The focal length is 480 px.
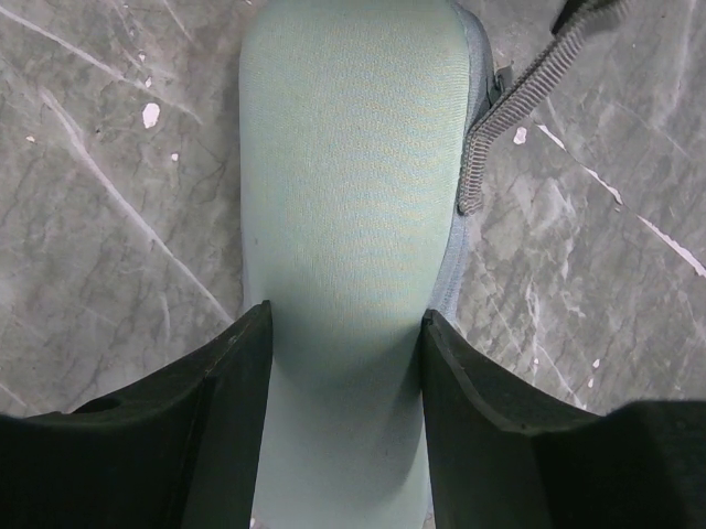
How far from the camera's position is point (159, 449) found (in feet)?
0.218

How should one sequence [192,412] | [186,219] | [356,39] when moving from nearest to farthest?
[192,412] → [356,39] → [186,219]

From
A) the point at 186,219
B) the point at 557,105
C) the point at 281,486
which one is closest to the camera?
the point at 281,486

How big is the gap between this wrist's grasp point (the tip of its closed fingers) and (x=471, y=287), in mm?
81

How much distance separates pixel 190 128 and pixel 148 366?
9.0cm

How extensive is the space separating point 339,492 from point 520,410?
8.6 cm

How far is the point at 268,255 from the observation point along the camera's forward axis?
138 mm

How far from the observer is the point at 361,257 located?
128mm

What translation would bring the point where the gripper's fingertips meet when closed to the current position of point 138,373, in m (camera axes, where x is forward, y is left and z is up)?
(0.034, 0.079, -0.023)

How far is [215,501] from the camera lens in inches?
3.57

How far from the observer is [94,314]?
6.86 inches

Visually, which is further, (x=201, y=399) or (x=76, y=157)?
(x=76, y=157)

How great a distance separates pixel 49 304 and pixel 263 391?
9.5cm

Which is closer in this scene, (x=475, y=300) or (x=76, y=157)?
(x=76, y=157)

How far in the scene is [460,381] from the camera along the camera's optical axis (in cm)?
8.9

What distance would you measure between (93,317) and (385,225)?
0.117m

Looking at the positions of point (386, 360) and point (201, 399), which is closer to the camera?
point (201, 399)

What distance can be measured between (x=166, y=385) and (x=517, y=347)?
0.175m

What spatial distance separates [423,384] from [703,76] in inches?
7.97

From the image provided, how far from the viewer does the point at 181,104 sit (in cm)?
16.5

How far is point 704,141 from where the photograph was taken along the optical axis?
0.726 feet

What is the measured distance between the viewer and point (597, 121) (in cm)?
20.5

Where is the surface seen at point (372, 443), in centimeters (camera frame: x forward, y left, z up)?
(13.6, -0.6, -5.1)

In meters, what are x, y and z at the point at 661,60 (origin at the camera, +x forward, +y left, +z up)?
(0.206, -0.136, 0.090)

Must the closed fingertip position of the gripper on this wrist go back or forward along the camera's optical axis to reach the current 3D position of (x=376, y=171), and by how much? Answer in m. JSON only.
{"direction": "back", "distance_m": 0.025}

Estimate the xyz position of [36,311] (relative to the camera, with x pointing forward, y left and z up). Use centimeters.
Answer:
(16.9, 11.1, -1.6)

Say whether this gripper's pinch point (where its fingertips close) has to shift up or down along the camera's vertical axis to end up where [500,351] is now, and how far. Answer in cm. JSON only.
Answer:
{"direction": "down", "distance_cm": 2.2}
